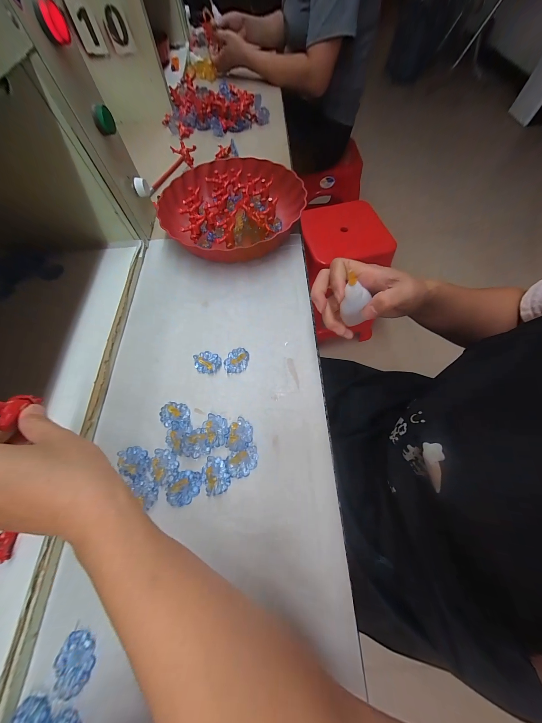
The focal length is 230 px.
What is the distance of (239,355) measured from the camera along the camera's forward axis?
1.016 feet

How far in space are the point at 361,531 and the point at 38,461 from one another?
335 millimetres

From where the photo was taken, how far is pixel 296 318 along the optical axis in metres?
0.335

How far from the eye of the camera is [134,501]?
0.153m

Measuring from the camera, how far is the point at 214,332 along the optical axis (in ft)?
1.094

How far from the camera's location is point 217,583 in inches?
6.38

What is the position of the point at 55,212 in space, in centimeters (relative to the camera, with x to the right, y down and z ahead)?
(-32.1, -22.2, 34.7)

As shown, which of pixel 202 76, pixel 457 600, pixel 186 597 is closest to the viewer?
pixel 186 597

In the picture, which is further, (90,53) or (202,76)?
(202,76)

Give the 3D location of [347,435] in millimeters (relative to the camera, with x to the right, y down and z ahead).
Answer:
(116, 112, 352)

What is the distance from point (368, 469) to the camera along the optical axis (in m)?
0.315

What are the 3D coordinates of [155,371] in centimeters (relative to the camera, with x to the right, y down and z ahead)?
(-15.6, 1.3, 31.4)

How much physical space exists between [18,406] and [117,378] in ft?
0.436

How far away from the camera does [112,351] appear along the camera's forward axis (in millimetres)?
310

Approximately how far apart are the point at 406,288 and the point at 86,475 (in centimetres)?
29.1

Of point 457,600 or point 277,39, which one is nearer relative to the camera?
point 457,600

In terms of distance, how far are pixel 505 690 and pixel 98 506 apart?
0.377m

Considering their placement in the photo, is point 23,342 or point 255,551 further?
point 23,342

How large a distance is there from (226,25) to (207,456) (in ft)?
3.452

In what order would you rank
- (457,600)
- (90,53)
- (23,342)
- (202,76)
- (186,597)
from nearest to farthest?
(186,597) → (457,600) → (23,342) → (90,53) → (202,76)

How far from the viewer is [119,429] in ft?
0.923

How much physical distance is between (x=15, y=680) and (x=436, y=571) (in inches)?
14.92

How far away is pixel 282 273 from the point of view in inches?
14.70
